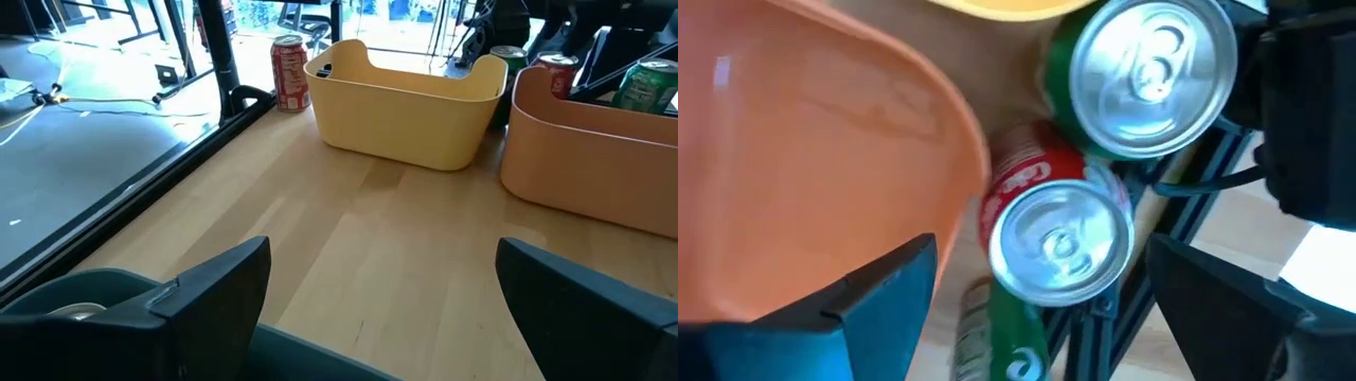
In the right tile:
left or right of the gripper, the green can at <1143, 69>? Tell me briefly. Right, as far as I can tell.
Is 70 mm more than the distance from the fingertips to the red can at <1055, 238>? Yes.
Along the approach axis only, how far from the fingertips to the green can at <1143, 69>? Tell me briefly. 26 mm more.
Vertical misalignment, gripper frame, to the green can at <1143, 69>: how much and which way? Answer in a sentence. It's 54 mm up.
